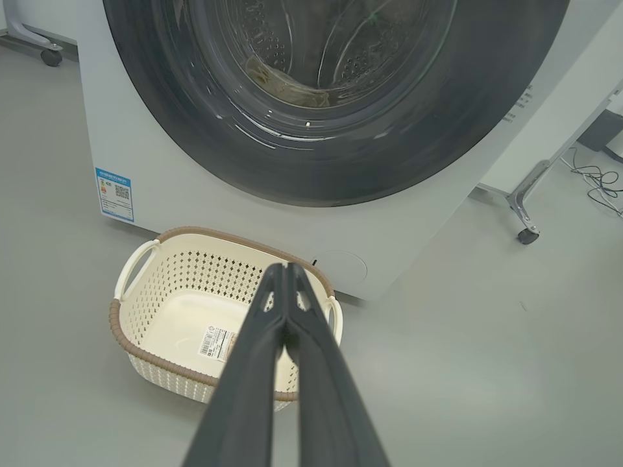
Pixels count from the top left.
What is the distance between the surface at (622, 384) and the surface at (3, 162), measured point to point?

1.588 metres.

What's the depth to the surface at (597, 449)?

0.651 metres.

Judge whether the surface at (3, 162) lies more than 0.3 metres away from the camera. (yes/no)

Yes.

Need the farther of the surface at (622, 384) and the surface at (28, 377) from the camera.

The surface at (622, 384).

